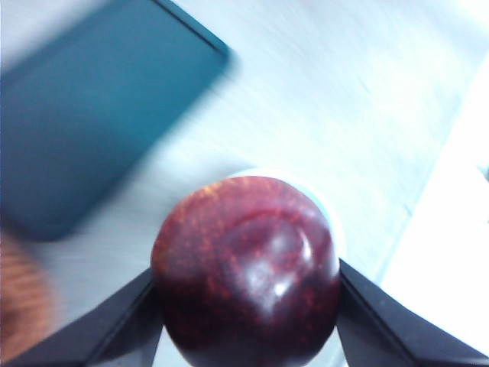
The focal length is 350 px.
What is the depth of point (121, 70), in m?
0.354
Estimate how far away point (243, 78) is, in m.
0.390
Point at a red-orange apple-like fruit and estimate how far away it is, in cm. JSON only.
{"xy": [245, 265], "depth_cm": 8.1}
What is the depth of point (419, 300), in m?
0.360
